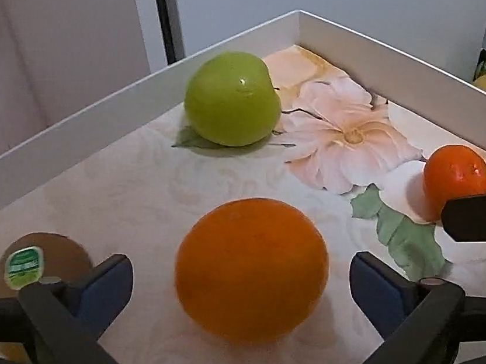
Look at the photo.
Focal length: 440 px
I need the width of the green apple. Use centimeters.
The true width of the green apple is 5.1 centimeters.
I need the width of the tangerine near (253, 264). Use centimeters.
The true width of the tangerine near (253, 264) is 5.6 centimeters.
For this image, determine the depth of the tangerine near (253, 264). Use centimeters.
In camera coordinates, the tangerine near (253, 264) has a depth of 15.0 centimeters.
